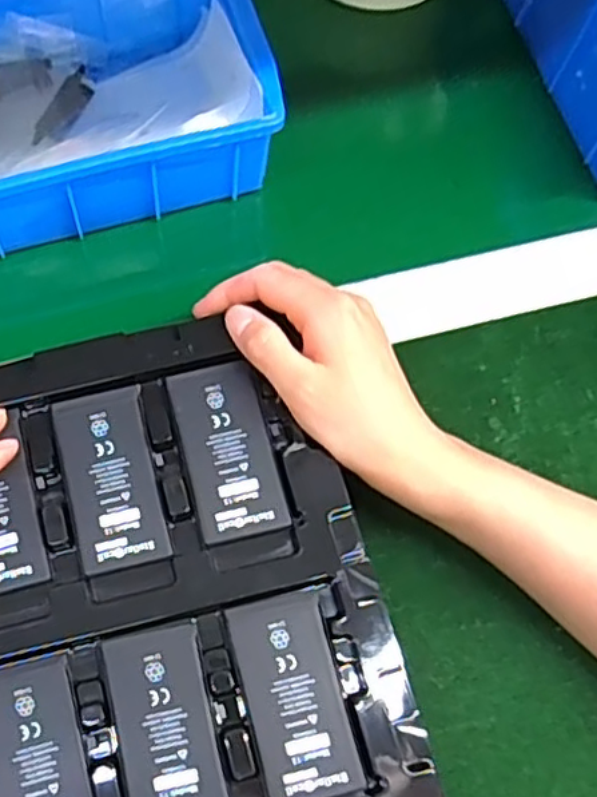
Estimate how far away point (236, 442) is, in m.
0.366
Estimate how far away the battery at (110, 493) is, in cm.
36.4
